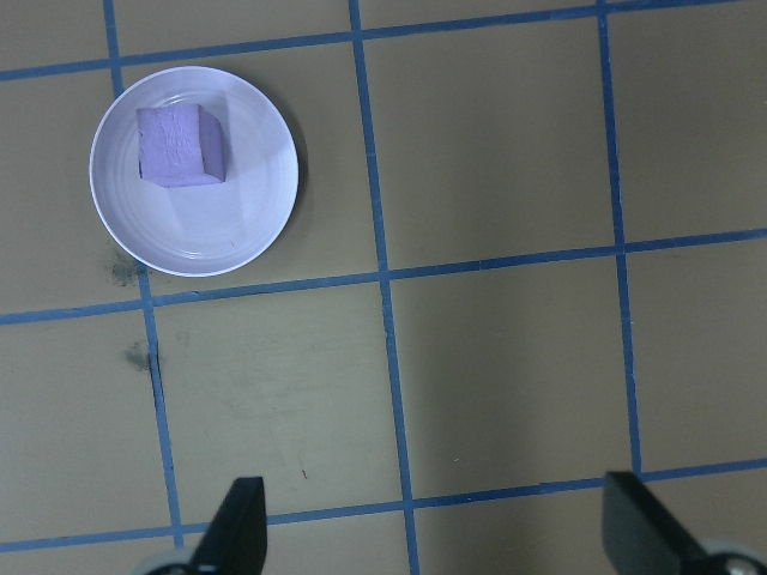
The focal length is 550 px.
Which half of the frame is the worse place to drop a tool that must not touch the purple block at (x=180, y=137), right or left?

Left.

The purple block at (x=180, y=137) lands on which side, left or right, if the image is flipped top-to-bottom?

Left.

